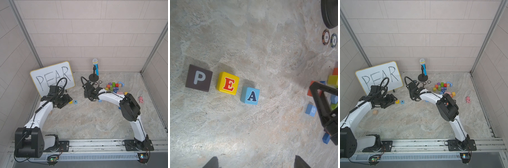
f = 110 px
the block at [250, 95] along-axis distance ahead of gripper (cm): 11.3
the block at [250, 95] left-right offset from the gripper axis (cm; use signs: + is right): -1.3
